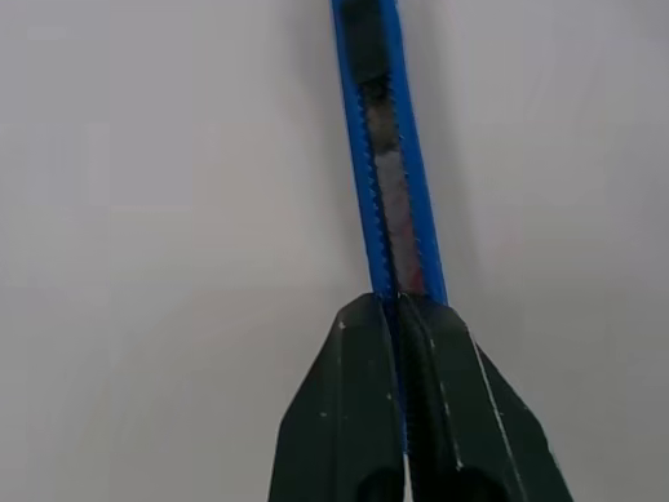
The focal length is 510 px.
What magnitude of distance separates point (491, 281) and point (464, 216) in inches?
0.58

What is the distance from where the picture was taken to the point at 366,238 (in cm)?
10.5

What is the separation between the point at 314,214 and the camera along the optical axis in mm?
110

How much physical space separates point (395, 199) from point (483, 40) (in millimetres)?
42

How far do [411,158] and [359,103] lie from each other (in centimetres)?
1.7

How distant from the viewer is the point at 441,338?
0.241ft

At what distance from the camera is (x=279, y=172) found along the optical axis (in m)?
0.114

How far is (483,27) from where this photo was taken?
4.48 inches

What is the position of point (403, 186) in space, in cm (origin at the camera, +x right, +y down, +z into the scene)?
(1.4, -1.3, 10.5)

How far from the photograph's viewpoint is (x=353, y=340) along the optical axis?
7.4 cm

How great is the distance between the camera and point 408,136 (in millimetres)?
106

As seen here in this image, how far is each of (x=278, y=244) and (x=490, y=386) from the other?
0.059 metres

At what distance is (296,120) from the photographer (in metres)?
0.115

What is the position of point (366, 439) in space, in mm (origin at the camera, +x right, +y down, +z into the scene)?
(4, 22, 60)

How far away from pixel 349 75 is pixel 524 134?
0.040 meters

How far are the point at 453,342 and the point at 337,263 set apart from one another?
4.0 centimetres

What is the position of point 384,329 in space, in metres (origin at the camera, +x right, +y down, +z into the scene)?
(0.007, 0.012, 0.076)

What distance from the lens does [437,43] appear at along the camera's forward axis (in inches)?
4.48
